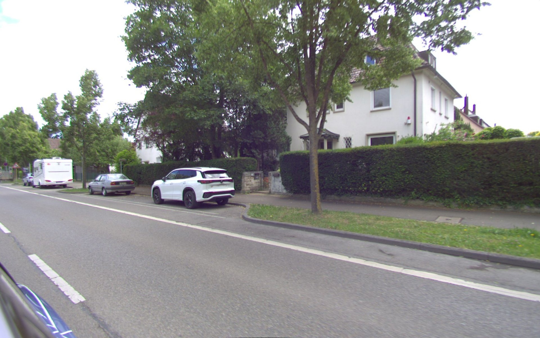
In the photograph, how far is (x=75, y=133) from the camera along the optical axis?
22958mm

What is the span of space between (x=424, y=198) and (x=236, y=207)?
23.3 ft

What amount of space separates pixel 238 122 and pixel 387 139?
36.5ft

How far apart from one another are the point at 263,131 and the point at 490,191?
11.7 metres

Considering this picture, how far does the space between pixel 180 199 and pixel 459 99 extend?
23.0 metres

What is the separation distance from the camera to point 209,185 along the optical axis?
1087cm

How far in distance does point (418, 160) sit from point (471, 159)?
4.74ft

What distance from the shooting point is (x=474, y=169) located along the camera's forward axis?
8298mm

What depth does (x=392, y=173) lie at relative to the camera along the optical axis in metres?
9.86

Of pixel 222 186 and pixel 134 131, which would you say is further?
pixel 134 131

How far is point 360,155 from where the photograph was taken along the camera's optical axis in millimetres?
10615

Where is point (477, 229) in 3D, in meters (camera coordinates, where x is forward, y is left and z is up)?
(6.41, -4.83, -1.37)

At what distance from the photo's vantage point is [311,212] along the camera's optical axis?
920cm

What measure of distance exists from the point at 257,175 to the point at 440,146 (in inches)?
382

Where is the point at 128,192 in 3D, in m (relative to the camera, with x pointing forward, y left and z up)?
(18.33, 8.96, -1.53)

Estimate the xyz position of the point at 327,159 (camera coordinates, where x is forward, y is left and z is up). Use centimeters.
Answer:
(1171, -256, 36)

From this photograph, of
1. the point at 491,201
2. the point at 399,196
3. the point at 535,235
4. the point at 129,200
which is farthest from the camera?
the point at 129,200

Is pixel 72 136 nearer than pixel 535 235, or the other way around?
pixel 535 235

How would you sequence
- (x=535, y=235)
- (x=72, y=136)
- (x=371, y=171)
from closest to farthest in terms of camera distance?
(x=535, y=235), (x=371, y=171), (x=72, y=136)

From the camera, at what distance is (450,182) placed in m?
8.71

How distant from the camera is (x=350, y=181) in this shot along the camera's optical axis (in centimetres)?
1103

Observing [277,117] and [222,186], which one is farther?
[277,117]

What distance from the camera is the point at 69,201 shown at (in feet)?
52.0
